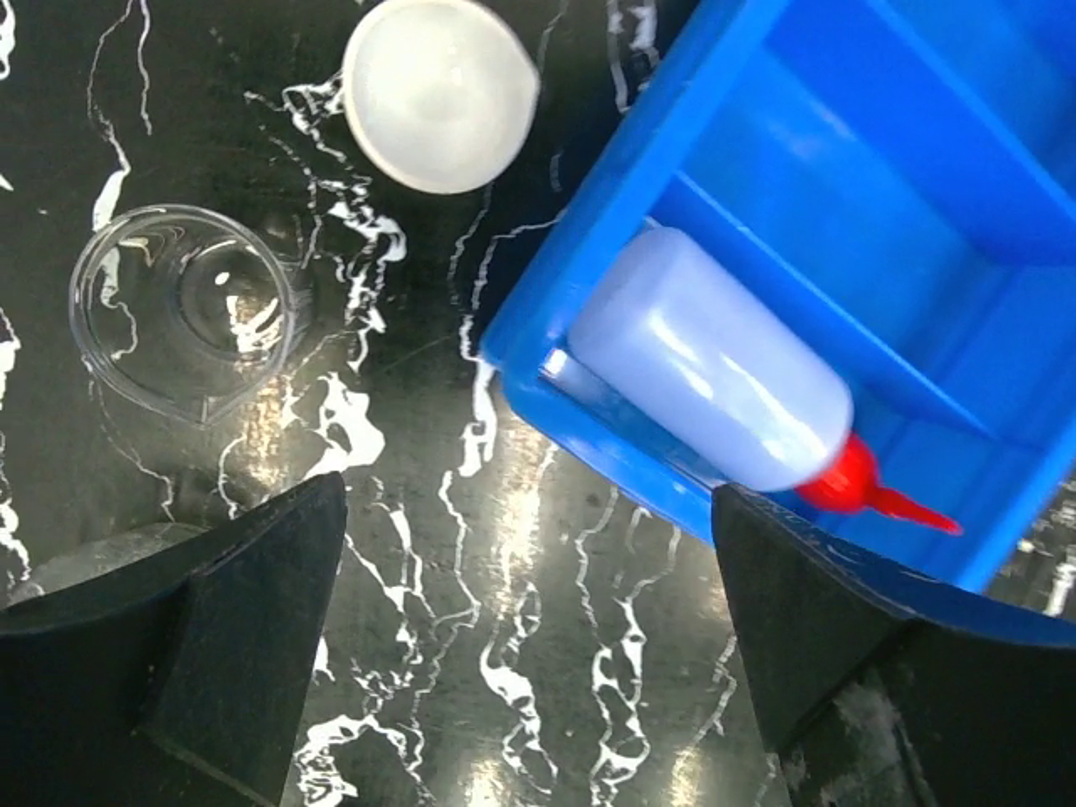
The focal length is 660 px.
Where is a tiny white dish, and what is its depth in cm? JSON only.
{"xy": [441, 93], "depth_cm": 23.2}
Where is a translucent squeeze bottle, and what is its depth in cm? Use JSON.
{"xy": [723, 379], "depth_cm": 23.0}
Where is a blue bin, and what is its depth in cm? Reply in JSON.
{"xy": [875, 202], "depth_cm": 28.7}
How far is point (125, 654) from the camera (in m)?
0.068
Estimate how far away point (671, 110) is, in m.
0.181
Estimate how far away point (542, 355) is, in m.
0.186
